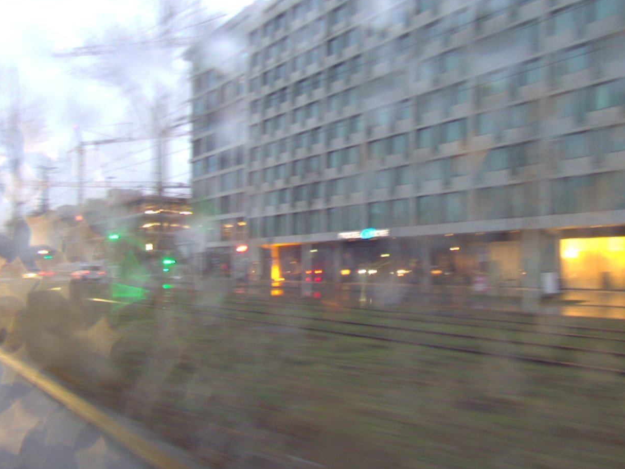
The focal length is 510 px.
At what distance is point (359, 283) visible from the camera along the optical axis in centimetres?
5136

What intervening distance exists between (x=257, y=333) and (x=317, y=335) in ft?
3.77

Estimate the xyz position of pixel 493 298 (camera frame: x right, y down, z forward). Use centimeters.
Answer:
(1095, 376, 3075)

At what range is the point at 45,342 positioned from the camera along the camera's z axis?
9009 millimetres

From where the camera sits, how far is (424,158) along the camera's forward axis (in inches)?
1703

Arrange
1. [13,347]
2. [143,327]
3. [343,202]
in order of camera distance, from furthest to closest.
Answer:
[343,202] > [143,327] > [13,347]

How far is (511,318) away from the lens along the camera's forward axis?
1281 centimetres

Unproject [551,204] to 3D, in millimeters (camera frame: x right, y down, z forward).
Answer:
(16470, -2028, 35239)

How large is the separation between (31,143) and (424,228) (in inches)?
1279

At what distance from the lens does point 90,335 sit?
387 inches

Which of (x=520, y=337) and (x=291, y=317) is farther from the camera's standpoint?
(x=291, y=317)

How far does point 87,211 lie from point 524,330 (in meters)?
42.8

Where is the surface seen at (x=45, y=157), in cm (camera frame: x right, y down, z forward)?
(-820, -228, 1601)

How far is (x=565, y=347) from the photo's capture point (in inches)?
319

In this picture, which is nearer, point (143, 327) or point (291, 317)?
point (143, 327)

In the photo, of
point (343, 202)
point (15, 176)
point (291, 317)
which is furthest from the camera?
point (343, 202)

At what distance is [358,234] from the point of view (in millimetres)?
48555

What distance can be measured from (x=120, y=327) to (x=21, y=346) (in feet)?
10.4

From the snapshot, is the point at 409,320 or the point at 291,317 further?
the point at 291,317

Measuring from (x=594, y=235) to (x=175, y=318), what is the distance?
31.5 metres

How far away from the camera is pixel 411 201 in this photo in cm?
4401

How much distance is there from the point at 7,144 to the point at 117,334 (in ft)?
28.4

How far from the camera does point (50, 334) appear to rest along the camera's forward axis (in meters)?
9.91
